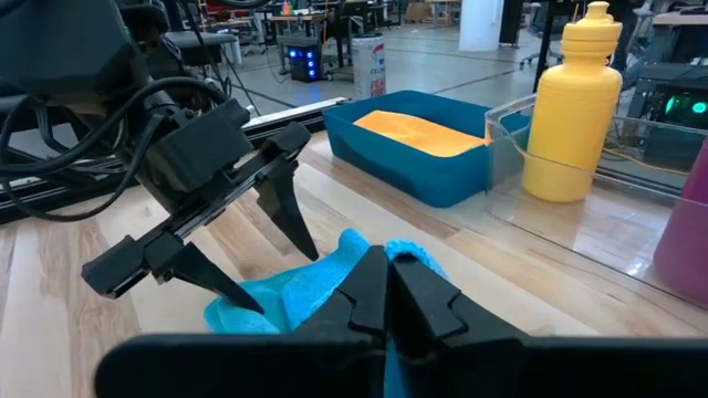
> Is the point at column 663, row 29 nearer to the camera than the point at column 475, row 96, or the other way round?
The closer one is the point at column 663, row 29.
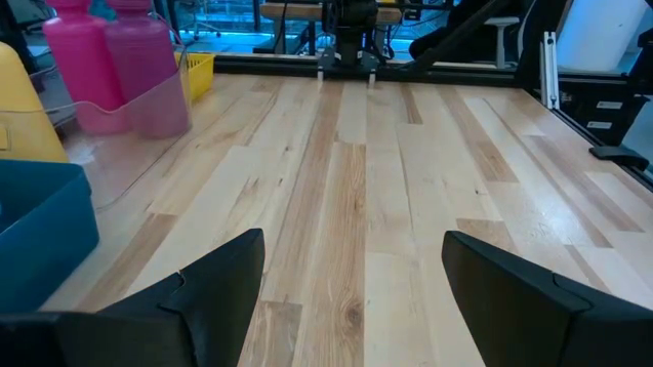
> Is the point at column 297, row 236 nearer to the camera than the point at column 118, row 104, or the other way round?
The closer one is the point at column 297, row 236.
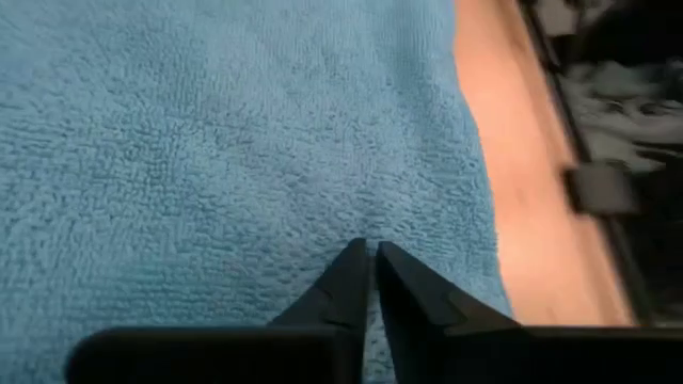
> Is the point at column 552, row 158 nearer to the camera than the point at column 218, row 166, or the other way round?
The closer one is the point at column 218, row 166.
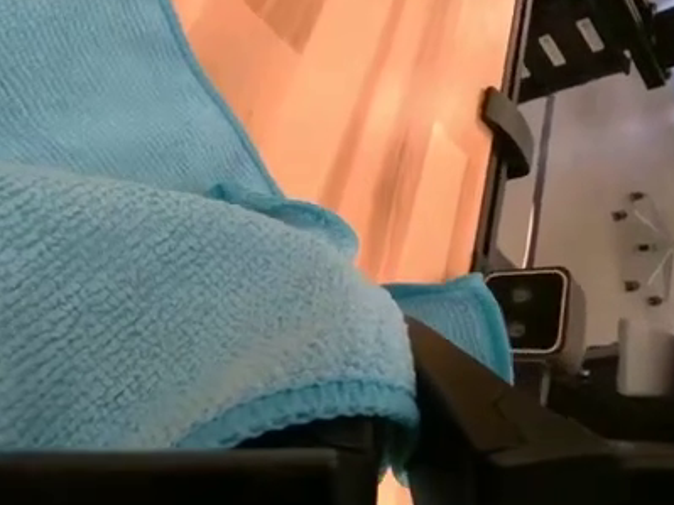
> Is the point at column 526, row 336 nearer to the camera than the point at column 98, row 401, or the other way round?
The closer one is the point at column 98, row 401.
